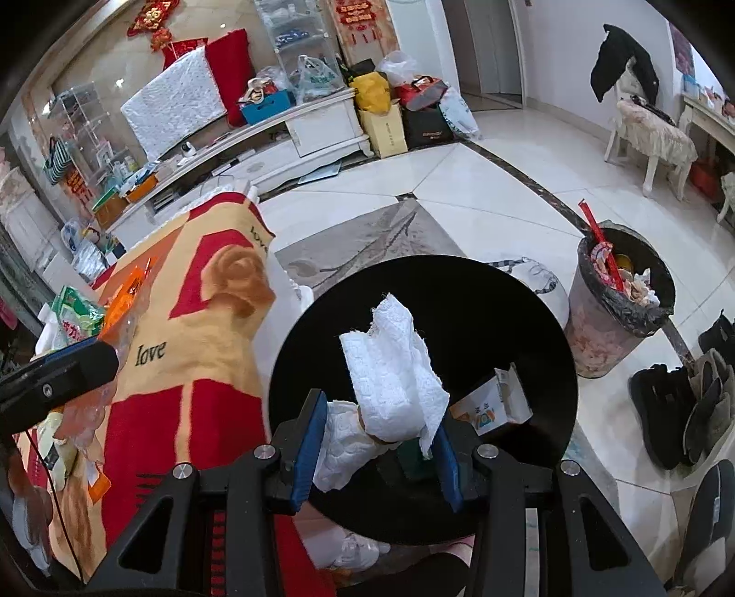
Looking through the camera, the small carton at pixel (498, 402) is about 230 mm away.
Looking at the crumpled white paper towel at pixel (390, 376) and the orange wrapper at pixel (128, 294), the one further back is the orange wrapper.
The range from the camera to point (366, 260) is 958 mm.
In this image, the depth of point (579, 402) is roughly 516 mm.
